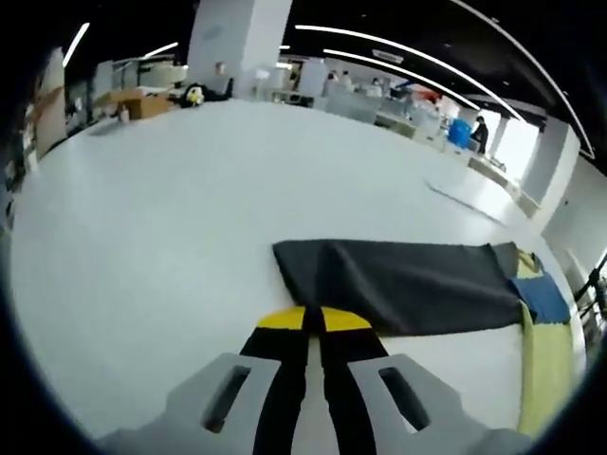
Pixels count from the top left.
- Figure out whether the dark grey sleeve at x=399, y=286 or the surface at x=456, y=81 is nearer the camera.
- the dark grey sleeve at x=399, y=286
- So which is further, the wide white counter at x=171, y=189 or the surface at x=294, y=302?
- the wide white counter at x=171, y=189
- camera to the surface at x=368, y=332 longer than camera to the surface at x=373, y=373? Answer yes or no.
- yes
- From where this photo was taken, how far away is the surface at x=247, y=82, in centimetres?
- 199.5 cm
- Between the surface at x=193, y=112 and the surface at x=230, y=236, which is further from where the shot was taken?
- the surface at x=193, y=112
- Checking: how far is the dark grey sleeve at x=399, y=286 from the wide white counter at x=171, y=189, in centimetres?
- 27.4 cm
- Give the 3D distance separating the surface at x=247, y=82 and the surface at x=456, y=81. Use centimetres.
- 606.5 cm
